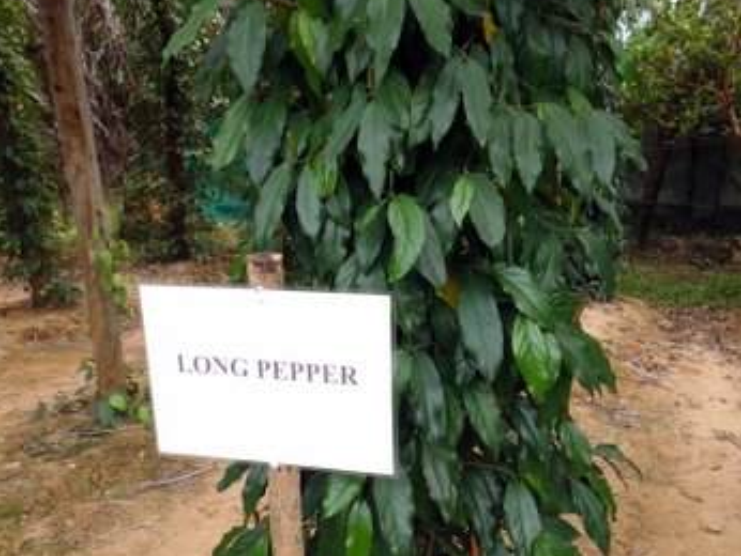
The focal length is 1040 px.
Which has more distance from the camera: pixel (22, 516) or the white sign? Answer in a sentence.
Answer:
My answer is pixel (22, 516).
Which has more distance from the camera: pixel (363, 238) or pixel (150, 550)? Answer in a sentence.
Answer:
My answer is pixel (150, 550).
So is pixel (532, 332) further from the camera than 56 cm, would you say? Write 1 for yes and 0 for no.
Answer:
1
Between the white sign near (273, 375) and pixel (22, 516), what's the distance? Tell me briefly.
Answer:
Somewhere around 179 cm.
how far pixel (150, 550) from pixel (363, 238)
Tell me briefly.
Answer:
Roughly 158 cm in a straight line.
